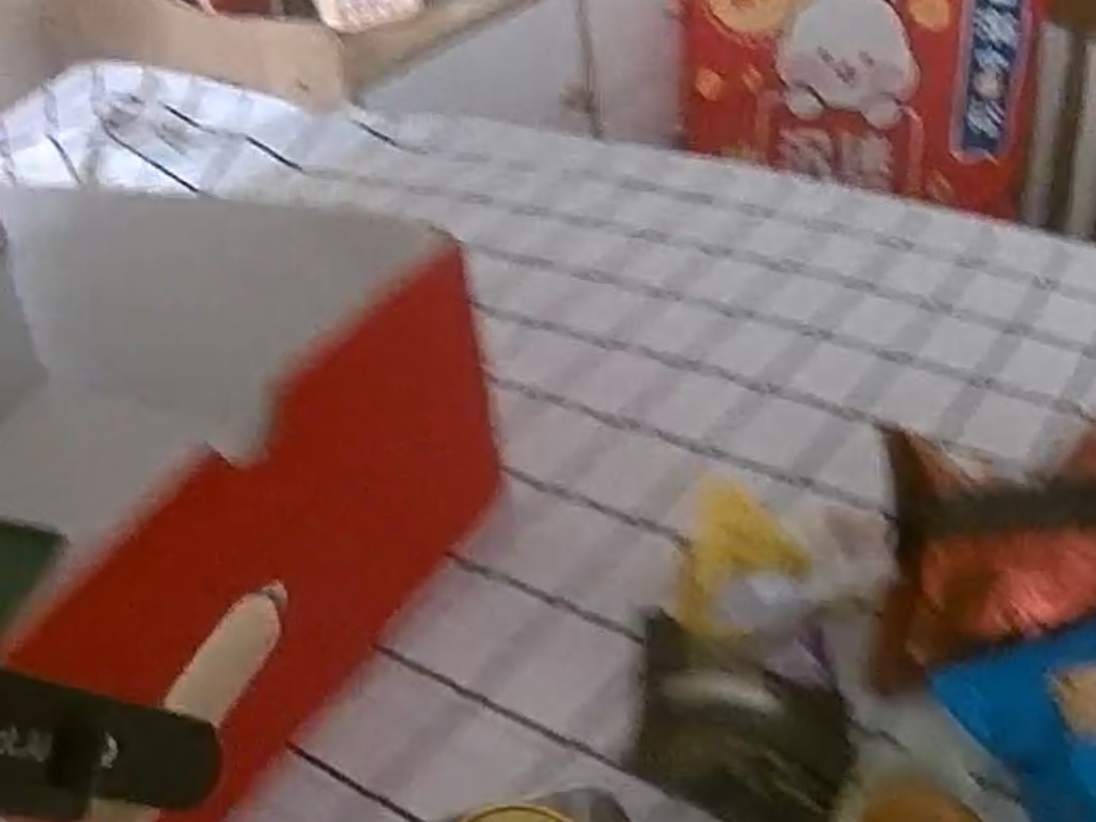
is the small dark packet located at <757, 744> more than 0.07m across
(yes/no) no
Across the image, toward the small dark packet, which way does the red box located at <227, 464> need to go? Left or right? right
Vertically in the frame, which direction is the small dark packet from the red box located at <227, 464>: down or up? down
